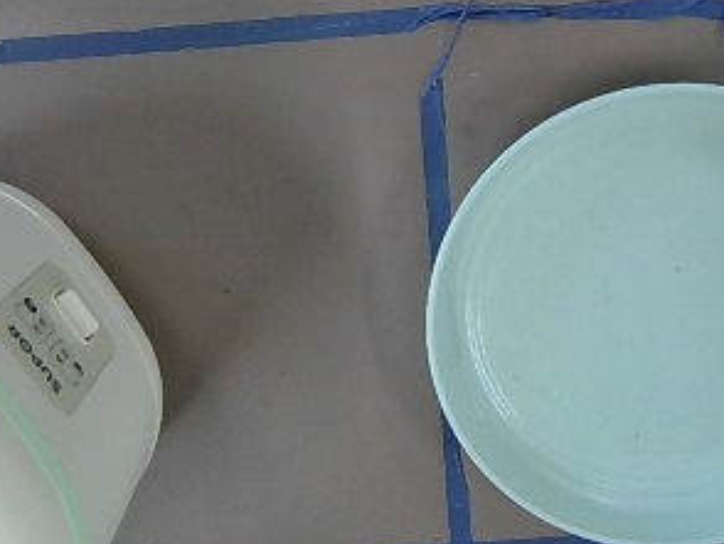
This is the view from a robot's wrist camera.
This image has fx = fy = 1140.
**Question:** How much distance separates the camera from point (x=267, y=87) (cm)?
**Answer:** about 46.9 centimetres

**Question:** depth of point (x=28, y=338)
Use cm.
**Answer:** about 38.8 centimetres

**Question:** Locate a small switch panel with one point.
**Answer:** (x=65, y=336)

